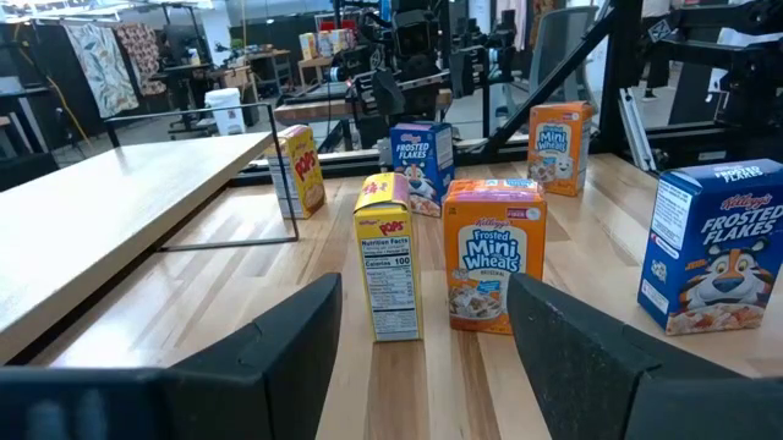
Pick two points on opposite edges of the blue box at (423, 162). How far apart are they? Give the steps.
Actual size ≈ 12.8 cm
Edge pixels: (420, 122), (427, 214)
Size in pixels = √((427 − 420)² + (214 − 122)²) = 92 px
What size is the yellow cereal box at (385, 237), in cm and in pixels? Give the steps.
Actual size ≈ 13.8 cm
Edge pixels: (377, 175), (399, 339)
Size in pixels = √((399 − 377)² + (339 − 175)²) = 165 px
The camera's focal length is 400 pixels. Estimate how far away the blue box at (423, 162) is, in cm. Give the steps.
Depth = focal length × actual size / size in pixels = 400 × 12.8 / 92 = 55.7 cm
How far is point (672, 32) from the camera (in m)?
0.791
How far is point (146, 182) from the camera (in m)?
0.324
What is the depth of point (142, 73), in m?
4.064
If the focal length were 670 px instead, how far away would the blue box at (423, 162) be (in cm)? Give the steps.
Depth = focal length × actual size / size in pixels = 670 × 12.8 / 92 = 93.2 cm
